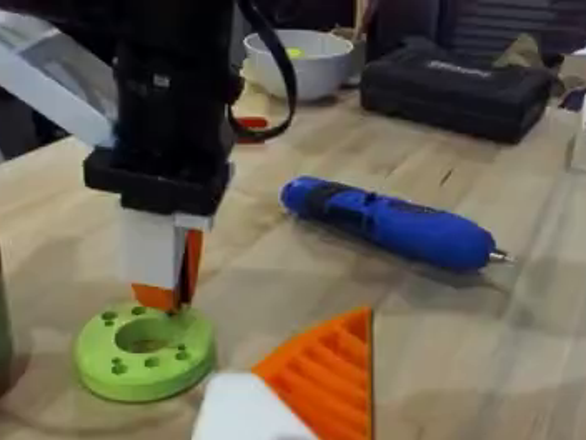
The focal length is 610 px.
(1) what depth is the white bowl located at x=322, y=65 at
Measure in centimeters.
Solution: 80.4
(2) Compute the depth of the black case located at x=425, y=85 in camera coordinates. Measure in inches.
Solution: 31.0
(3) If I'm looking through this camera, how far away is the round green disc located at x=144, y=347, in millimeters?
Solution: 417
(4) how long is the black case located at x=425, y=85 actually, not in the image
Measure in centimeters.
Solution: 24.7
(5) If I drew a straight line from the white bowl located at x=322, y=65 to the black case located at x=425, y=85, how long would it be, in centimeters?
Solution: 14.0
